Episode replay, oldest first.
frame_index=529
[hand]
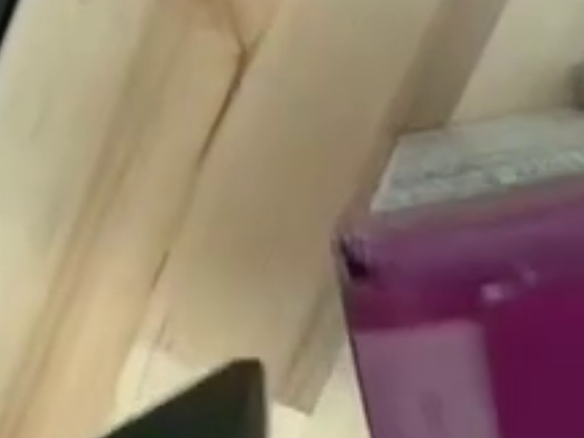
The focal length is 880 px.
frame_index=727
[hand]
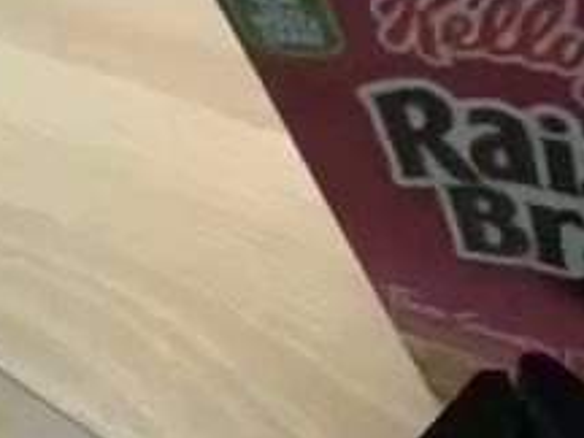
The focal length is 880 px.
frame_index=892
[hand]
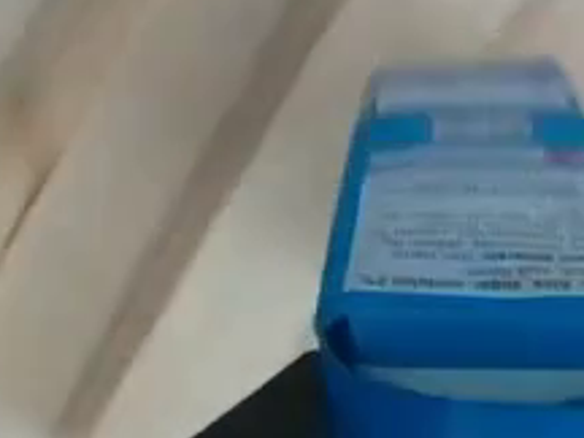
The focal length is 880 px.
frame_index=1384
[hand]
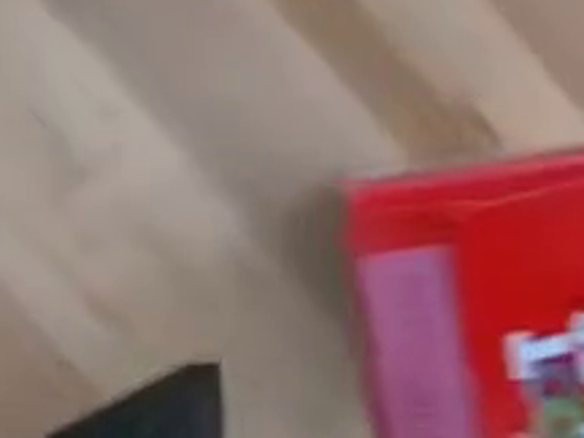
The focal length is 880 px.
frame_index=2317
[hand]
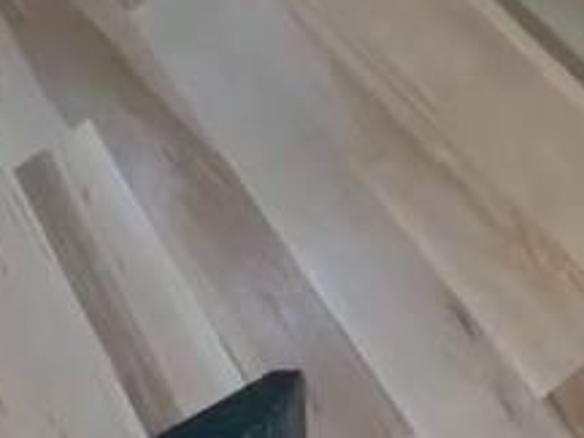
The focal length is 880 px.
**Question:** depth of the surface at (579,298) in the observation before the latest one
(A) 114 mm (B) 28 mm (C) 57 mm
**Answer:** A

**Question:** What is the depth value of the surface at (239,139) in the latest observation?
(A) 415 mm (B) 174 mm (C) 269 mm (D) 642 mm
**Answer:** A

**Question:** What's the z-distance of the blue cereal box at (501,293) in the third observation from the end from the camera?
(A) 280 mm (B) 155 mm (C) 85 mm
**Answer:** C

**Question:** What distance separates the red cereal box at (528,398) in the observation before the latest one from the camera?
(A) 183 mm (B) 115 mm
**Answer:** B

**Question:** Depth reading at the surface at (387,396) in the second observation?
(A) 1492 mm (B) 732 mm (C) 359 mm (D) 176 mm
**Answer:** D

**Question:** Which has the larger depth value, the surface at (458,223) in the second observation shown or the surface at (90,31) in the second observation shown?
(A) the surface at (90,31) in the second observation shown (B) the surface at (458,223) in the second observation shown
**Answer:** A

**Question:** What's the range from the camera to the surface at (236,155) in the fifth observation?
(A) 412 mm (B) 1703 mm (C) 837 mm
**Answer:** A

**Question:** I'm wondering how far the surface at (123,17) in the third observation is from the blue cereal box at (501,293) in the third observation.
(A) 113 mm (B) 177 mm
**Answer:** B

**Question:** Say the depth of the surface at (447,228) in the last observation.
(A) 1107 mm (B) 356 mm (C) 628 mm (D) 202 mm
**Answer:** B

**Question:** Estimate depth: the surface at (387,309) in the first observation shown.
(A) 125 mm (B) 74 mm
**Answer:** B

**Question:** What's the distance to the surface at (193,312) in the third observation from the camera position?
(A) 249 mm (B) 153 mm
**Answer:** A

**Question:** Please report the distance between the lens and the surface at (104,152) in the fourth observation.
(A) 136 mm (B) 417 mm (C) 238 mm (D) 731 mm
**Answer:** C

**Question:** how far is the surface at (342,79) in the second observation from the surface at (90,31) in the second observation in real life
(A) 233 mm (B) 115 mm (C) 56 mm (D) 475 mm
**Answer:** A

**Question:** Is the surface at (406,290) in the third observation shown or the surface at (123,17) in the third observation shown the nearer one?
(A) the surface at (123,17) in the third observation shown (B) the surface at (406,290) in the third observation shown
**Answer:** B

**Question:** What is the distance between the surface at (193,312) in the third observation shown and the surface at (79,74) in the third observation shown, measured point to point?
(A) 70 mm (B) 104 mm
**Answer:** A

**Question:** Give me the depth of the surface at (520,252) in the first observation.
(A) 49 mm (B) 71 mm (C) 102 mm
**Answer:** B

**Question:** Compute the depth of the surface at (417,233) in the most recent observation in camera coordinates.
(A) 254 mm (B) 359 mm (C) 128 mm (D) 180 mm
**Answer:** B

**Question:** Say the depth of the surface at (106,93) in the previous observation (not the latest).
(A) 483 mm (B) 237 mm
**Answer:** B

